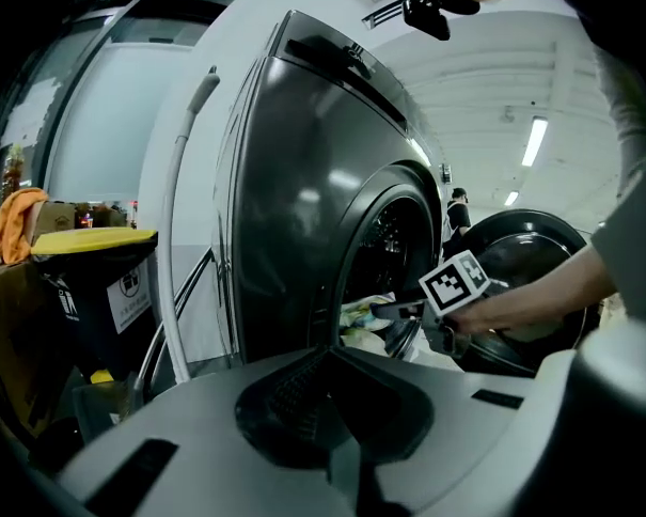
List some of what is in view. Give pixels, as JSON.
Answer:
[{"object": "yellow-lidded bin", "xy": [93, 241]}]

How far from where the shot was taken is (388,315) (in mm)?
287

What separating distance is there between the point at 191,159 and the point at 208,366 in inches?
35.77

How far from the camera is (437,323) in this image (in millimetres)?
197

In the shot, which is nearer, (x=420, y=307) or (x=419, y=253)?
(x=420, y=307)

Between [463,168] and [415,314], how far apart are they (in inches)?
178.51

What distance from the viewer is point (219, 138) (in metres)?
0.58

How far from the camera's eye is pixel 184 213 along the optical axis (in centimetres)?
56.4

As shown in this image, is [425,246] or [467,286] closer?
[467,286]

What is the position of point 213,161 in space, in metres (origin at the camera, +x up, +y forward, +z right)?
(0.445, 0.597, -0.499)

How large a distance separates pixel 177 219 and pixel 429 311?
2.922 feet

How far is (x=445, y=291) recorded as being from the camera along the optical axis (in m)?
0.18

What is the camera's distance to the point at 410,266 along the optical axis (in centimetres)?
41.6

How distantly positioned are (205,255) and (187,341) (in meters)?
0.40

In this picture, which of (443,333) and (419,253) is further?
(419,253)

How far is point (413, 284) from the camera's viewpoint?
42.4cm

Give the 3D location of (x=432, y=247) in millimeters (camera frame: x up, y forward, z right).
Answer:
(34, 406, 312)

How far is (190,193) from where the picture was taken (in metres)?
0.57
